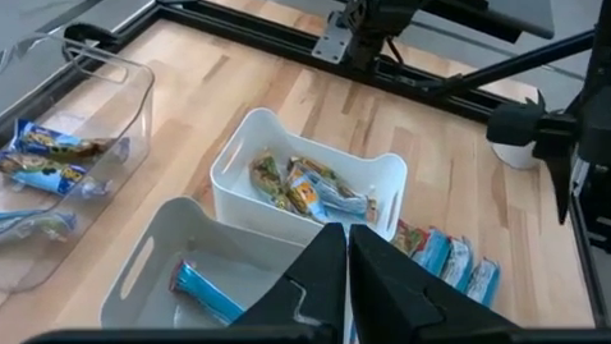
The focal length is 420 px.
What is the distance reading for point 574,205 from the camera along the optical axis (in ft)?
1.98

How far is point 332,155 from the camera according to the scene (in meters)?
0.51

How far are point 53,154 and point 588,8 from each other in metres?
3.76

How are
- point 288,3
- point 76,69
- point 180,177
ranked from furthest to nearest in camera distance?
1. point 288,3
2. point 76,69
3. point 180,177

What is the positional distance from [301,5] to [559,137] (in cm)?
253.6

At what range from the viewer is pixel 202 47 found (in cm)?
69.2

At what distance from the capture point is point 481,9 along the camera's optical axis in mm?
864

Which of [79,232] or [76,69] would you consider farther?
[76,69]

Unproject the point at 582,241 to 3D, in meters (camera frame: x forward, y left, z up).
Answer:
(0.556, -0.376, -0.094)

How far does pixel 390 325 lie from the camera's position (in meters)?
0.07

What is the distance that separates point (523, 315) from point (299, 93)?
1.409 feet

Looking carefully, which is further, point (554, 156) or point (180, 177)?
point (180, 177)

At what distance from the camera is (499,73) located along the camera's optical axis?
0.63 m

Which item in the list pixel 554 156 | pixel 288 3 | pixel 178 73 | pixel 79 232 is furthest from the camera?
pixel 288 3

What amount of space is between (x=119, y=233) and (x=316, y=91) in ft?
1.22

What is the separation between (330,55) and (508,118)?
41.4cm

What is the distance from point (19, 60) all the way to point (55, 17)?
1.95 meters

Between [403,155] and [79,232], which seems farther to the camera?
[403,155]

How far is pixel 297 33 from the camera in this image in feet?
2.44

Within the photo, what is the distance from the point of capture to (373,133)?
0.63m

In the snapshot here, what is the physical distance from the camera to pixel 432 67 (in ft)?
2.55

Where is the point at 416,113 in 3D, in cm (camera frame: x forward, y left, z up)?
(68.2, -18.2, 9.7)

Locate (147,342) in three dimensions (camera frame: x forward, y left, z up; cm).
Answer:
(3.5, 1.3, -1.4)
